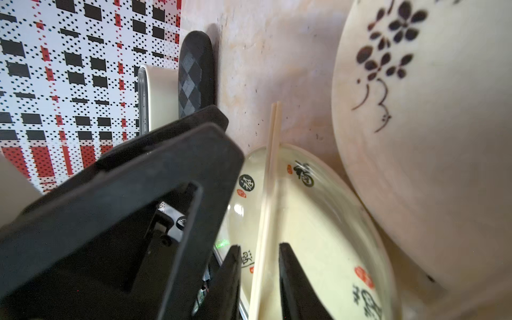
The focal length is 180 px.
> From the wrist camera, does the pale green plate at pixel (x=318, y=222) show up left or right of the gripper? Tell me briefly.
Right.
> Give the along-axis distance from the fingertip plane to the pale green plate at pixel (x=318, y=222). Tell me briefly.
About 1.0 inches along the axis.
